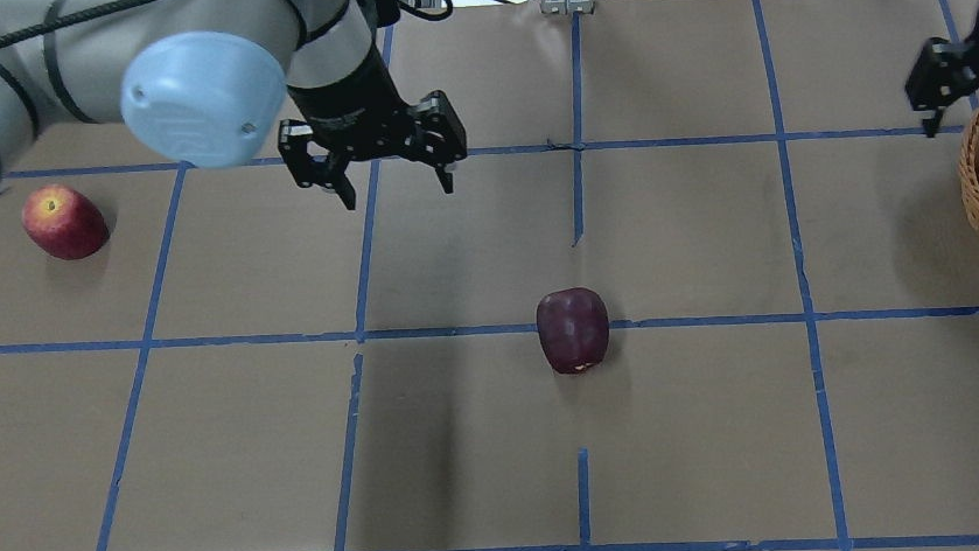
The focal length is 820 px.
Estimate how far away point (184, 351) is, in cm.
89.9
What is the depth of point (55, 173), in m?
1.012
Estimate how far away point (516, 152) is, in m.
0.986
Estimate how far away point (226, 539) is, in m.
0.805
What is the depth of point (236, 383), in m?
0.877
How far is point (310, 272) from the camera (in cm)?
93.7
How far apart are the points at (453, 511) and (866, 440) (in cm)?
41.9
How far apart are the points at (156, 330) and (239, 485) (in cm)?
21.4
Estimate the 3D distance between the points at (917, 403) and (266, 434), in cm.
67.4
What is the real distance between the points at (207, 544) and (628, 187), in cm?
59.2
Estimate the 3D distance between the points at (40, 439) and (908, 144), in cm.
101.9
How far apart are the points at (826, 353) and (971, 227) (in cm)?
22.8
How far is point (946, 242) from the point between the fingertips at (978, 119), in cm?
18.6
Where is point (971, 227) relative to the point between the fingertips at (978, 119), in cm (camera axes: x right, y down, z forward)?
7.2, 7.7, 15.7
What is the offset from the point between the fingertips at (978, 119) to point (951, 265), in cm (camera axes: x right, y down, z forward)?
4.5, 12.1, 14.5
